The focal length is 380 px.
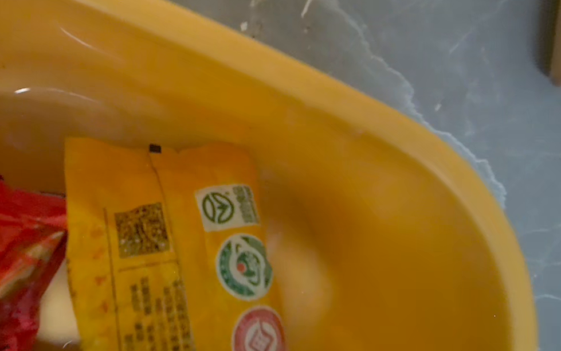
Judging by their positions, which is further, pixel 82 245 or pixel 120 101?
pixel 120 101

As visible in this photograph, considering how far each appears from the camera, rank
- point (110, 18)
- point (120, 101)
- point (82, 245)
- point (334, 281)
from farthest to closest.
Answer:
point (334, 281), point (120, 101), point (82, 245), point (110, 18)

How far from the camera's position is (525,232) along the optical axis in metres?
0.175

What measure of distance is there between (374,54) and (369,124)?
8.0 cm

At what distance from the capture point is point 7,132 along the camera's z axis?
105 mm

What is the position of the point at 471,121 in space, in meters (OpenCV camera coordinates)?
(0.066, -0.019, 0.163)

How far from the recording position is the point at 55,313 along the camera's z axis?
0.380 ft

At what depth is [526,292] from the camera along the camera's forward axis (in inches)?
3.52

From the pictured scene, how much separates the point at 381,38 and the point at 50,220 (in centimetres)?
12.4

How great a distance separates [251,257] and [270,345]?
0.019 m

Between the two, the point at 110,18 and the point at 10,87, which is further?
the point at 10,87

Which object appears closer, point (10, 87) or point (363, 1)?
point (10, 87)

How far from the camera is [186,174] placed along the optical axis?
9.9 cm

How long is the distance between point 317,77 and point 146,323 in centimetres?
6.0

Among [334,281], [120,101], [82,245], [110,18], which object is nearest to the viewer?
[110,18]

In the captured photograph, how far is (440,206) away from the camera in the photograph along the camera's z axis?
0.088m

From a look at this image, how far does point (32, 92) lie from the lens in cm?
10.5

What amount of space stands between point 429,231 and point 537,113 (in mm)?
101

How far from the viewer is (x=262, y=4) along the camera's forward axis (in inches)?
5.24

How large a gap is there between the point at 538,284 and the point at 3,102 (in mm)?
205

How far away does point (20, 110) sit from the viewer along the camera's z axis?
0.105 m

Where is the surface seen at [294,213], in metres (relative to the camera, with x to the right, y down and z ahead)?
(0.003, 0.012, 0.138)

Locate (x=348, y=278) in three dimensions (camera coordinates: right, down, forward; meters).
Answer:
(0.020, 0.031, 0.135)
